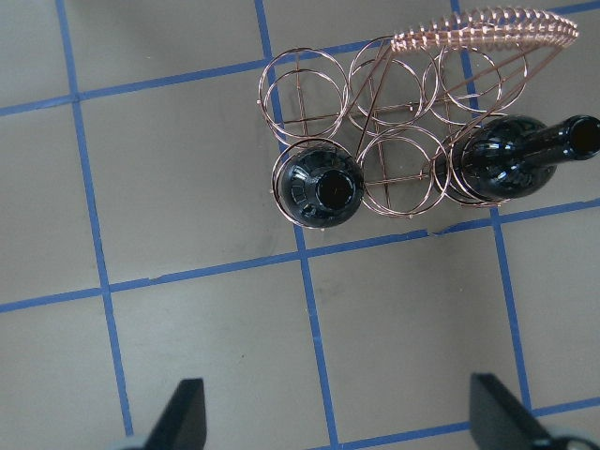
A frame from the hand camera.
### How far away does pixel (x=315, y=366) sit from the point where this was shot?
52.9 cm.

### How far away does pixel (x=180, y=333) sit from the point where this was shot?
53.1 cm.

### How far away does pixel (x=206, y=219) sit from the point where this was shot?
53.1 cm.

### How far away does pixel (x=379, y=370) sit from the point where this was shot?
52.8 cm.

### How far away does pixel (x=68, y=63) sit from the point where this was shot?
53.4 cm.

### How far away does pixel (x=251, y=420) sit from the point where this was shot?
52.9 cm.

